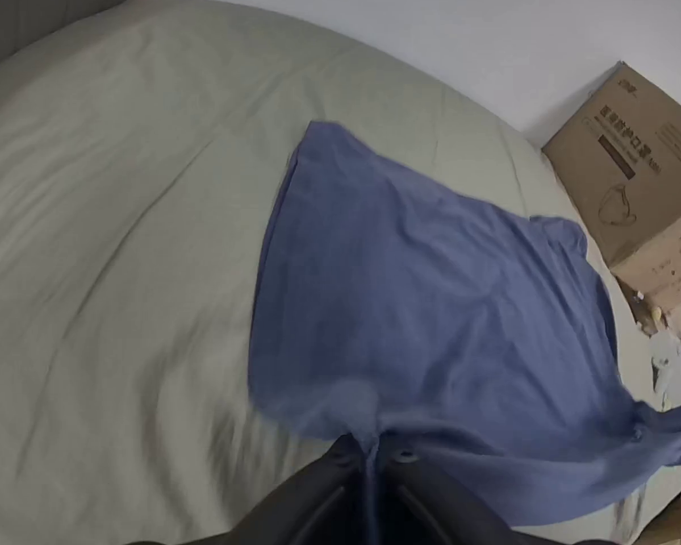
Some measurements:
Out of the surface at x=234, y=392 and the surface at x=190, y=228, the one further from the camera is the surface at x=190, y=228.
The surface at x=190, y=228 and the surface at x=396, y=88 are 59.5 cm apart.
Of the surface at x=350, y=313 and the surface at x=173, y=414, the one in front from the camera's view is the surface at x=173, y=414.
